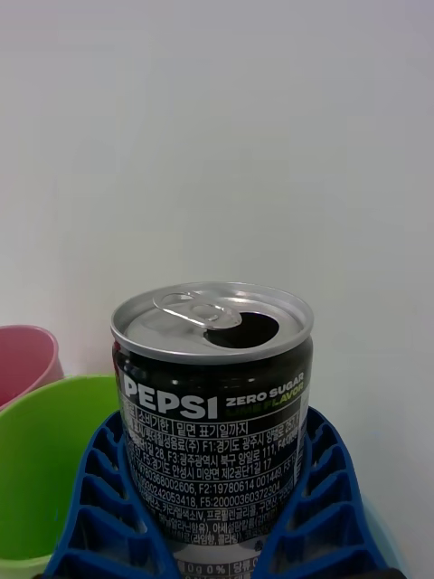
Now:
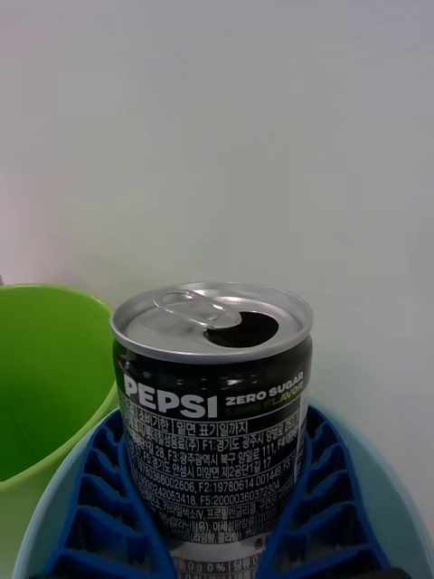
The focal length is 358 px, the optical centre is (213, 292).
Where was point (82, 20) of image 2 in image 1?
[126, 173]
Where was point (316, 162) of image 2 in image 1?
[308, 271]
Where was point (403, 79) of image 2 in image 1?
[362, 216]
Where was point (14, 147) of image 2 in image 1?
[69, 256]
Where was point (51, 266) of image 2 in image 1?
[95, 349]
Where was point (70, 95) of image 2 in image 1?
[115, 221]
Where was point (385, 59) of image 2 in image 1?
[347, 204]
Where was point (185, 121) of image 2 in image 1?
[205, 241]
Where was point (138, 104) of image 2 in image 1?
[168, 228]
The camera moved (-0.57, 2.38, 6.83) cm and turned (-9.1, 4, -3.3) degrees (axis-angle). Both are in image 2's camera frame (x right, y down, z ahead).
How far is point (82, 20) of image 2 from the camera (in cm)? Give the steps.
Match in image 1: (126, 173)
Lens distortion: too large to triangulate
Depth ≈ 27.0 cm
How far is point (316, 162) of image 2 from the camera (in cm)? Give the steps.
Match in image 1: (308, 271)
Lens distortion: small
Without the rotation = (308, 271) rotated by (9.1, -4, 3.3) degrees = (286, 219)
Disparity in y = 219 - 162 = 57 px
Pixels from centre = 219 - 292 = -73 px
Depth = (focal length * move down - pixels from centre * move ahead) / disparity = (358 * 2.38 - (-73) * 6.83) / 57 = (852.04 - (-498.59)) / 57 = 1350.63 / 57 = 23.7 cm
